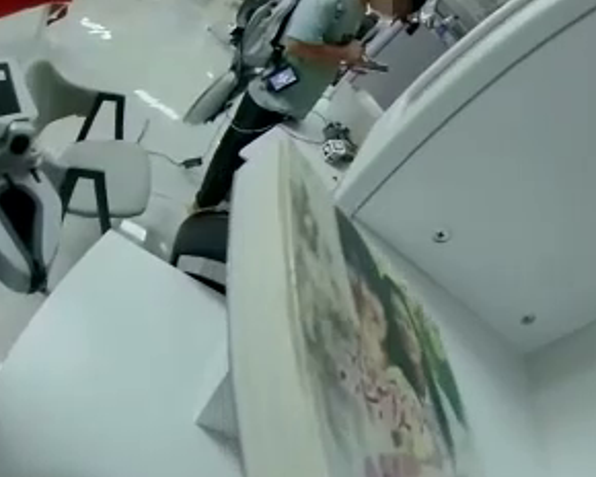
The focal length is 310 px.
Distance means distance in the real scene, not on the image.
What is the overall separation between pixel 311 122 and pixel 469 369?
158.4 centimetres

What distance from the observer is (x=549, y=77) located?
0.468ft

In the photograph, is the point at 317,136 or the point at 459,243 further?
the point at 317,136

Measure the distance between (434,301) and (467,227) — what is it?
6.5cm

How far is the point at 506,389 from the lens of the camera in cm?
20.5

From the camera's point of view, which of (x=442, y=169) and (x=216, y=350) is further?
(x=216, y=350)

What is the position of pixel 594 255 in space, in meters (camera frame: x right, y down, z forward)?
(0.226, -0.005, 0.174)

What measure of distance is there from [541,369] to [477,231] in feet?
0.560

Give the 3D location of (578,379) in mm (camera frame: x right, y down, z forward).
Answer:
(245, 113, 179)

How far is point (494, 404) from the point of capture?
0.187 metres

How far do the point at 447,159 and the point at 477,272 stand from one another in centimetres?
9.6

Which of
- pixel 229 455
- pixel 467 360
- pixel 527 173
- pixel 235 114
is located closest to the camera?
pixel 527 173

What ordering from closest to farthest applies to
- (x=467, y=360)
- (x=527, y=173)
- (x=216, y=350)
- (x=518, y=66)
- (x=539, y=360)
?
(x=518, y=66)
(x=527, y=173)
(x=467, y=360)
(x=539, y=360)
(x=216, y=350)

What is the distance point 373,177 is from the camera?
0.215m

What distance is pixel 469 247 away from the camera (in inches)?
8.42

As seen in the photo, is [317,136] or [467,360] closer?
[467,360]

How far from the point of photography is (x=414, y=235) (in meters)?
0.225

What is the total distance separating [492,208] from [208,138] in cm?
199.0

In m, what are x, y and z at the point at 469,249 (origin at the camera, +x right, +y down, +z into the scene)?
(0.126, 0.002, 0.214)

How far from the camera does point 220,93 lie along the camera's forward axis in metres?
1.529

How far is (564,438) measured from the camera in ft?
0.510

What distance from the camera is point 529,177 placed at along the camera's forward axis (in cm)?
17.3

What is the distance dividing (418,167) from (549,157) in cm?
8.7
